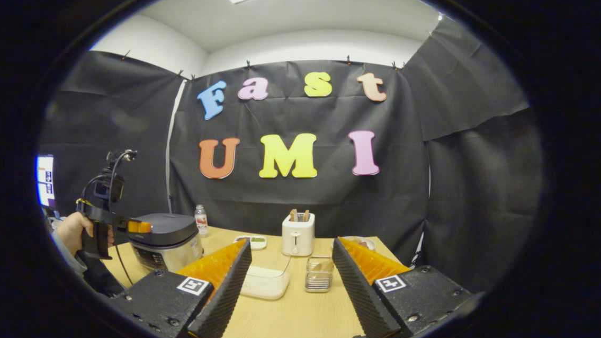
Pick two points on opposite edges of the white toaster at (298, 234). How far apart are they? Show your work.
Real span ~ 13.0 cm
Opposite edges: (281, 234), (314, 234)
Apparent span = 314 - 281 = 33 px
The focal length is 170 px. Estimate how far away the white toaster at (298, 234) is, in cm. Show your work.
Distance from the camera = focal length * real span / apparent span = 170 * 13.0 / 33 = 67.0 cm
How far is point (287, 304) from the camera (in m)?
0.323
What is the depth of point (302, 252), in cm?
63.5
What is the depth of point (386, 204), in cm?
90.9
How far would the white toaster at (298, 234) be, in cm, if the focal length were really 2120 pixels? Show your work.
Distance from the camera = focal length * real span / apparent span = 2120 * 13.0 / 33 = 835.2 cm
